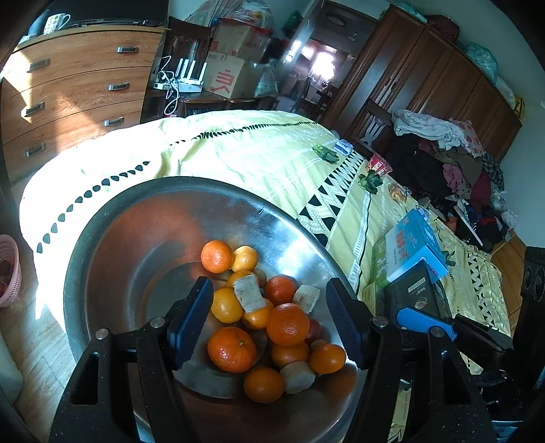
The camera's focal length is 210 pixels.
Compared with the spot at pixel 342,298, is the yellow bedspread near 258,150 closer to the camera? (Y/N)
N

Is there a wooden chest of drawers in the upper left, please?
Yes, there is.

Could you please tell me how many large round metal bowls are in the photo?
There is one large round metal bowl.

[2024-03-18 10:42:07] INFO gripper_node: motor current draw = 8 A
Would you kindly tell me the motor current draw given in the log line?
It is 8 A.

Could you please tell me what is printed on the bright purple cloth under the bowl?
The cloth is actually pale yellow-green, with black patterns.

